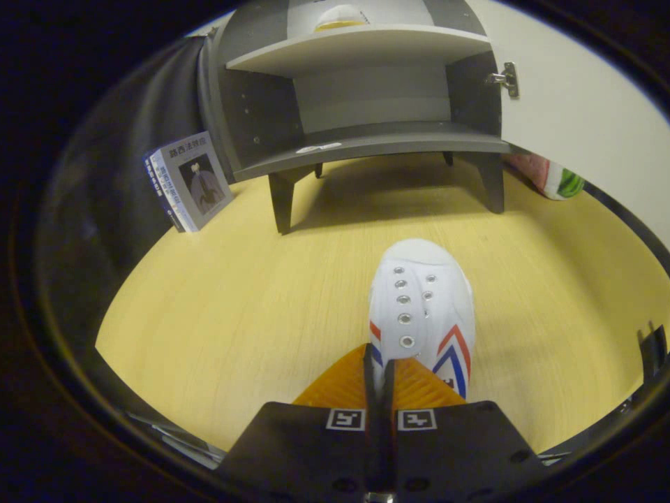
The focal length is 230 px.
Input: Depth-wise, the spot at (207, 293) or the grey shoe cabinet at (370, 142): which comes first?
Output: The grey shoe cabinet at (370, 142)
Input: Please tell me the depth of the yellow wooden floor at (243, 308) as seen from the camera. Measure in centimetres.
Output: Approximately 23.9 cm
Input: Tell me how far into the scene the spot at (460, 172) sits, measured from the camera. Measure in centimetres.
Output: Approximately 37.9 cm
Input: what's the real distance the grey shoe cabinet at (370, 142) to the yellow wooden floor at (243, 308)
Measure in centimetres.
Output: Approximately 25.5 cm
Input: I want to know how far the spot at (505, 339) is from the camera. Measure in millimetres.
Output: Approximately 134 mm
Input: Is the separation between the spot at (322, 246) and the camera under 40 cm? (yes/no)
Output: Yes
